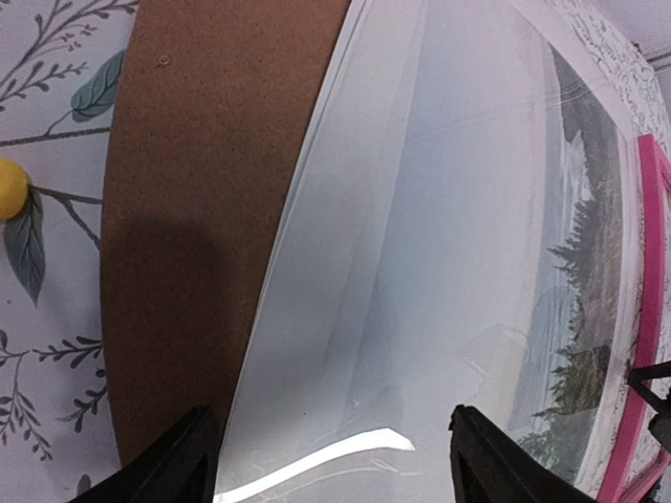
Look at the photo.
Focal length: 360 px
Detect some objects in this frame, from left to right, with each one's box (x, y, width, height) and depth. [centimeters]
- brown board: [101, 0, 247, 463]; 10.5 cm
- clear plastic sheet: [215, 0, 423, 503]; 14.3 cm

